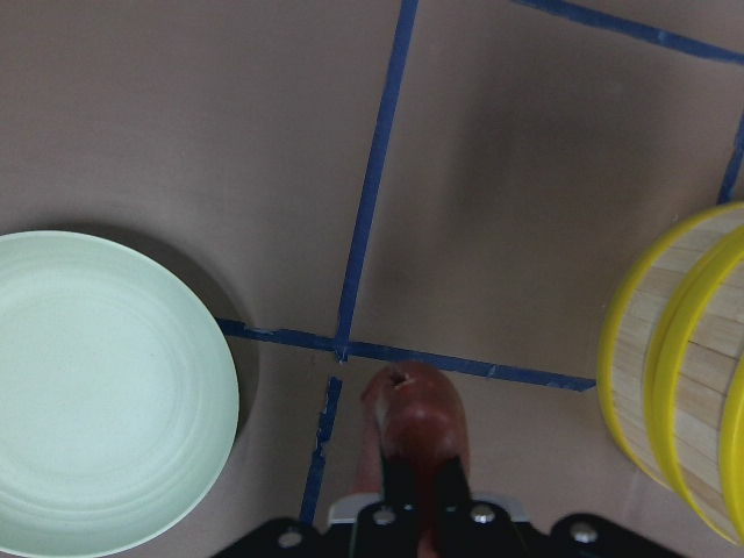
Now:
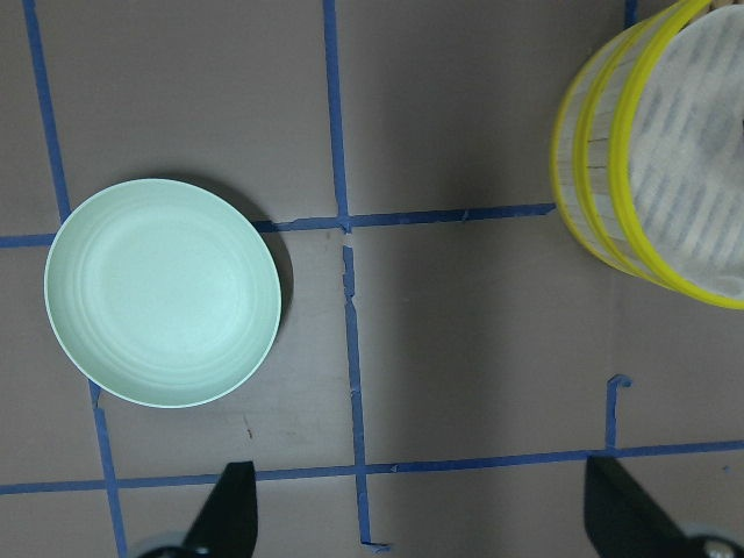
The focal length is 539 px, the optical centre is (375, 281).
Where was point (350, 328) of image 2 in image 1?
[312, 481]
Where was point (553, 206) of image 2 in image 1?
[593, 383]
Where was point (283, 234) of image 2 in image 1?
[256, 343]
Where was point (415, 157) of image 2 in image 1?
[450, 288]
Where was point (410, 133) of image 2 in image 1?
[452, 257]
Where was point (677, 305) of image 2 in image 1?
[694, 523]
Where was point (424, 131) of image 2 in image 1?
[469, 260]
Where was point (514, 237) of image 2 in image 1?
[540, 410]
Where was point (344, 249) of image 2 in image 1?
[332, 380]
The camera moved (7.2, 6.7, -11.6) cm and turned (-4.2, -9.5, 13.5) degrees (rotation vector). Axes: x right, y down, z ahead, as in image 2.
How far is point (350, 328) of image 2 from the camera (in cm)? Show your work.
Match in image 1: (312, 481)
Lens distortion: small
Without the rotation = (312, 481) rotated by (4.2, 9.5, -13.5) degrees = (444, 436)
Disparity in y = 436 - 328 = 108 px
Pixels from centre = 436 - 281 = 155 px
Depth = (focal length * move down - pixels from centre * move ahead) / disparity = (539 * 6.7 - 155 * (-11.6)) / 108 = (3611.3 - (-1798)) / 108 = 5409.3 / 108 = 50.1 cm
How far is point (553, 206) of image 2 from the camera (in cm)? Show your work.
Match in image 1: (593, 383)
Lens distortion: small
Without the rotation = (593, 383) rotated by (4.2, 9.5, -13.5) degrees = (718, 281)
Disparity in x = 718 - 553 = 165 px
Pixels from centre = 718 - 375 = 343 px
Depth = (focal length * move right - pixels from centre * move ahead) / disparity = (539 * 7.2 - 343 * (-11.6)) / 165 = (3880.8 - (-3978.8)) / 165 = 7859.6 / 165 = 47.6 cm
